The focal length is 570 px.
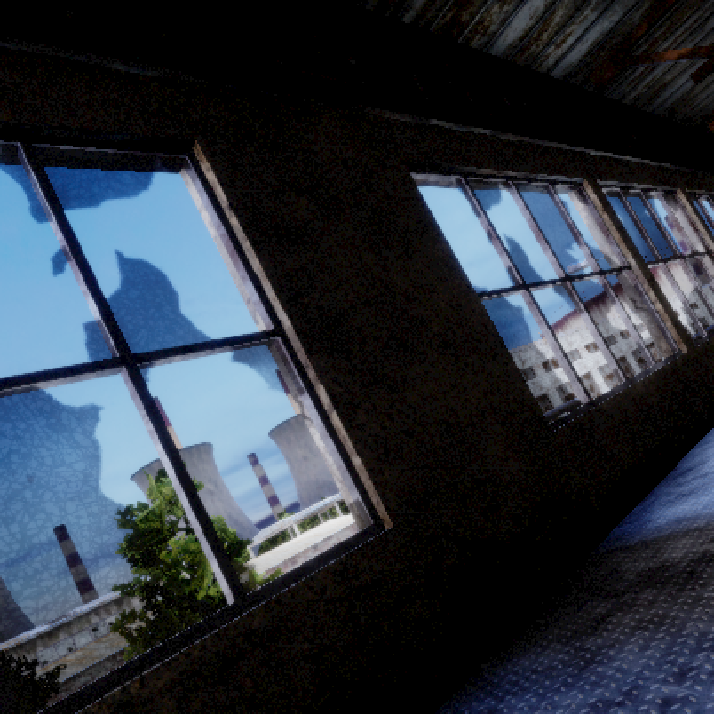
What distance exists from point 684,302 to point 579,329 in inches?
1991

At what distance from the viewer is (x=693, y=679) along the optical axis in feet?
6.04

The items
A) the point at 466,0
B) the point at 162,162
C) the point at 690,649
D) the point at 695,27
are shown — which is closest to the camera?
the point at 690,649

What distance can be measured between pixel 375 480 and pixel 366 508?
169mm

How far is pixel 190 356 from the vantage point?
307cm

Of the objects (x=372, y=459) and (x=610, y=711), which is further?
(x=372, y=459)

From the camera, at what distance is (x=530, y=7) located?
23.8ft

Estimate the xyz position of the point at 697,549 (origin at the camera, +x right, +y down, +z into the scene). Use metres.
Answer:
(1.94, 1.10, 3.01)

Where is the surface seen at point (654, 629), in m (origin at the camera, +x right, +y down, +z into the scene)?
(1.34, 1.23, 2.35)

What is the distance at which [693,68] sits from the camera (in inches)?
431

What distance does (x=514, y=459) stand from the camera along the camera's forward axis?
13.2 feet

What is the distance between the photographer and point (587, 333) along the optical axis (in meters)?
56.8

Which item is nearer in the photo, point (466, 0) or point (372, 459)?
point (372, 459)

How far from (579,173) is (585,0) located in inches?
82.9

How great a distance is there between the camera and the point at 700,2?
9.02 meters

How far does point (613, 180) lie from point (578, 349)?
49.1m

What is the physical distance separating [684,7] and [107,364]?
400 inches

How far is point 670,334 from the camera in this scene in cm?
714

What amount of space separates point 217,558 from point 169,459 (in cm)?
52

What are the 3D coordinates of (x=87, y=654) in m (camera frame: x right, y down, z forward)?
(-10.75, 12.04, 22.31)

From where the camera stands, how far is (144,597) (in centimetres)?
1834

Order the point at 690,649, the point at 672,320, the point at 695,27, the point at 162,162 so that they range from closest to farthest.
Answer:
the point at 690,649
the point at 162,162
the point at 672,320
the point at 695,27
